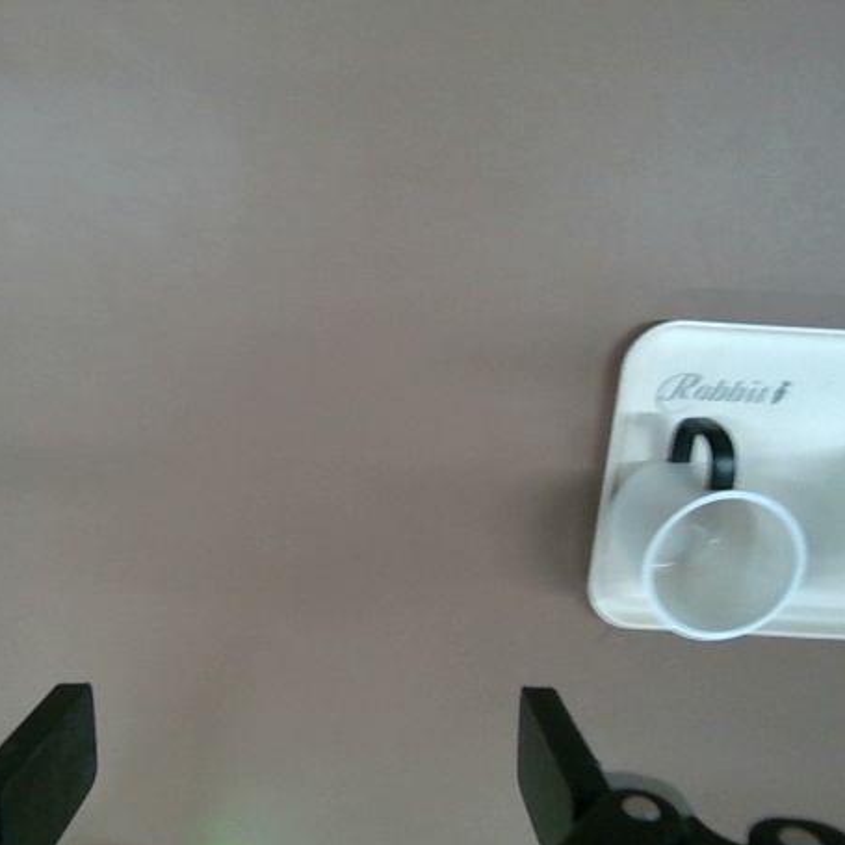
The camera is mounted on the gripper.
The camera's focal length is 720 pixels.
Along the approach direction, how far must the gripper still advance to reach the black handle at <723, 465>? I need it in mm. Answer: Ignoring sideways offset, the black handle at <723, 465> is ahead of the fingertips along the gripper's axis by 258 mm.
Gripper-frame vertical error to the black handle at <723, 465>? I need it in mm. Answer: The up/down move of the end effector in its own frame that lines it up with the black handle at <723, 465> is 33 mm up.
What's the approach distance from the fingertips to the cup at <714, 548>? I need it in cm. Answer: Measured along the approach axis, the fingertips are short of the cup at <714, 548> by 34.3 cm.
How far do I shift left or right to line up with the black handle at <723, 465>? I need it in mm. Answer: Seen from the wrist camera, the black handle at <723, 465> is offset from the fingertips by 227 mm right.
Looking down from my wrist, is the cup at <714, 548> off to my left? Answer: No.
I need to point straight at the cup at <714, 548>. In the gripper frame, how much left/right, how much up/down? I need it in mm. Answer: To center the cup at <714, 548> on the tool axis, the gripper moves 267 mm right and 35 mm down.
